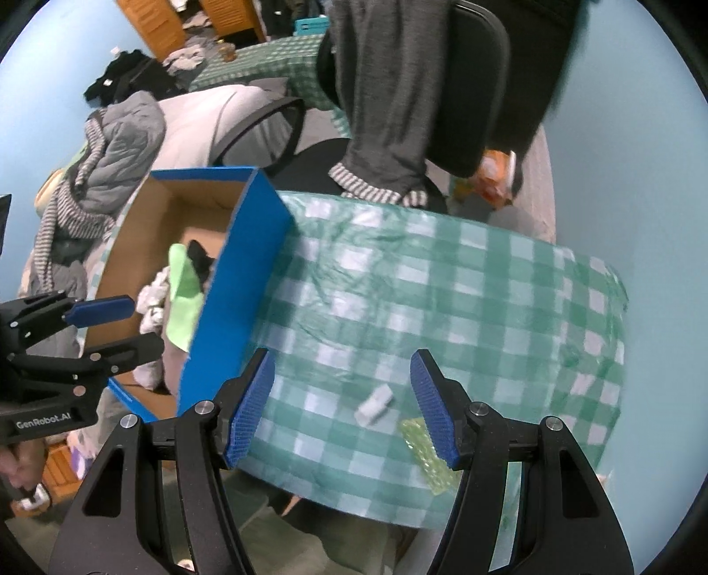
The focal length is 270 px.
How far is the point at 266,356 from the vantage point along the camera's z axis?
109 mm

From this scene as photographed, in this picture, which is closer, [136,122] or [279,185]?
[279,185]

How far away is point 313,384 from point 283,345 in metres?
0.059

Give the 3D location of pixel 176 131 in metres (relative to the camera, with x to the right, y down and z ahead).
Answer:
(-0.749, -0.701, 0.918)

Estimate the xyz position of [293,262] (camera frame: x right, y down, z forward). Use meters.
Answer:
(-0.062, -0.031, 0.343)

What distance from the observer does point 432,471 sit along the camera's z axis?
23.4 cm

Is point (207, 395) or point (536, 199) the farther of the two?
point (536, 199)

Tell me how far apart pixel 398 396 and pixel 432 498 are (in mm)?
138

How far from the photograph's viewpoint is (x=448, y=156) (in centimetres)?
47.0

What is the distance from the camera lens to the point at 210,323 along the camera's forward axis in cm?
23.9

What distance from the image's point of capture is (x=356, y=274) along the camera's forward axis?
323 millimetres

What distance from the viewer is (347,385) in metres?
0.290

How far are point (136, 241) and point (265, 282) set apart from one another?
0.227 metres

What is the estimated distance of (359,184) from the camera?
0.599 m

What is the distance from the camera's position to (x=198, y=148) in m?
0.846

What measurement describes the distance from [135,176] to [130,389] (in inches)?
40.41

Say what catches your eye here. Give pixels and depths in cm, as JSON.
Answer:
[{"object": "grey garment", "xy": [385, 89], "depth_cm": 44.0}, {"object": "bed", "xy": [207, 115], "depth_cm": 89.2}, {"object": "white scrap", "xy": [374, 403], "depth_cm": 27.0}]

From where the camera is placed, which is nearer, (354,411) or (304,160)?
(354,411)
